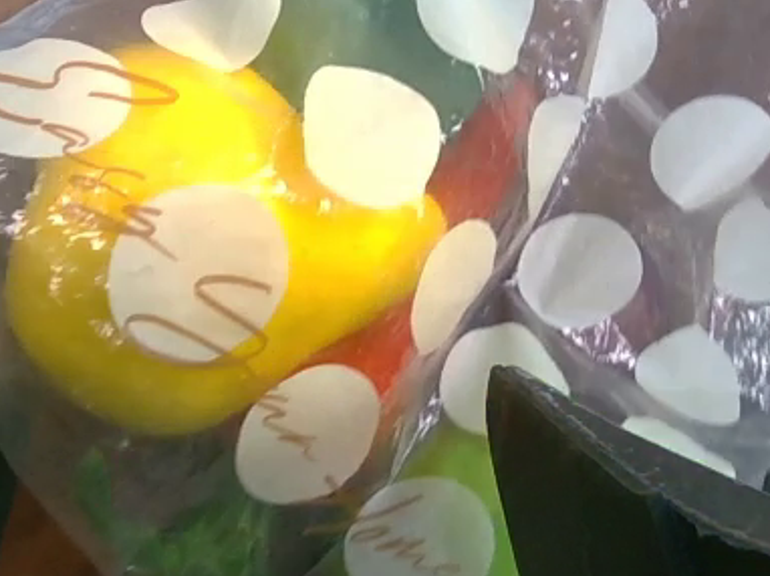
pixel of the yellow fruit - (172, 272)
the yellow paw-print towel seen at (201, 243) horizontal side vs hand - Not visible
